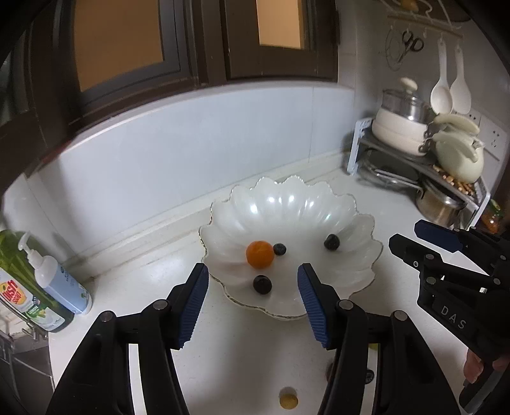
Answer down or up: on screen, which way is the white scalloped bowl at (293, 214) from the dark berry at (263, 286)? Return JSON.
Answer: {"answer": "up"}
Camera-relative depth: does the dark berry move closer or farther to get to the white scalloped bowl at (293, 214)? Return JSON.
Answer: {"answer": "farther"}
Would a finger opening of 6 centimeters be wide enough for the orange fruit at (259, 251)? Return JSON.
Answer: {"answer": true}
